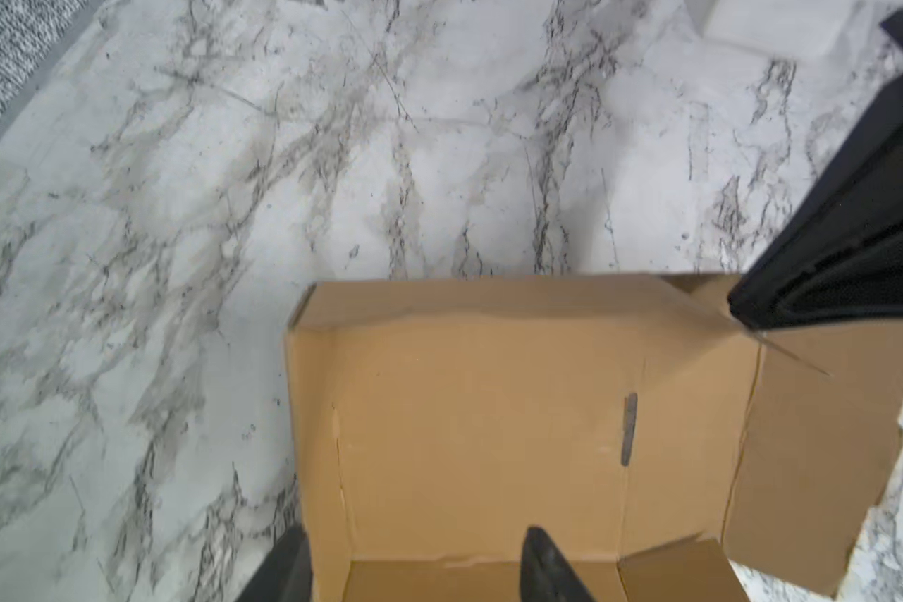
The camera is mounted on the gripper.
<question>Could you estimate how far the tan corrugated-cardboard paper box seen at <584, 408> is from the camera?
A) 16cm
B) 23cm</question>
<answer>B</answer>
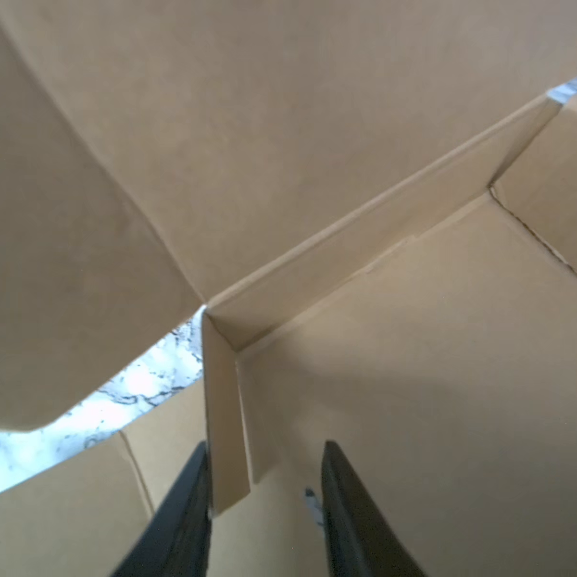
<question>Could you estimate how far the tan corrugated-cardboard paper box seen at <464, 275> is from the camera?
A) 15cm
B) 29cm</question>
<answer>A</answer>
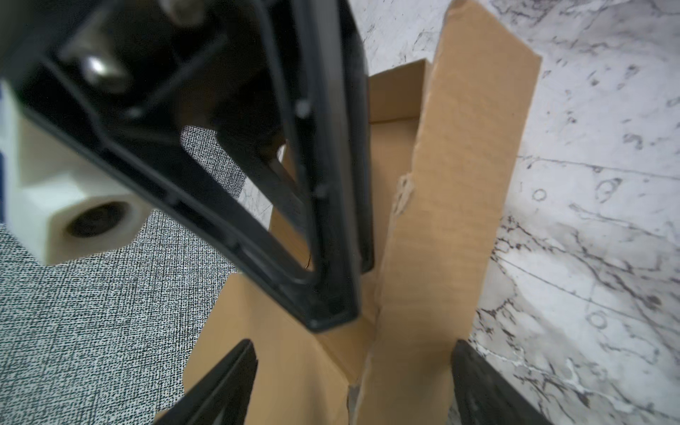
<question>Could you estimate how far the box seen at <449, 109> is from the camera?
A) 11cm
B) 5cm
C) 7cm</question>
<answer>C</answer>
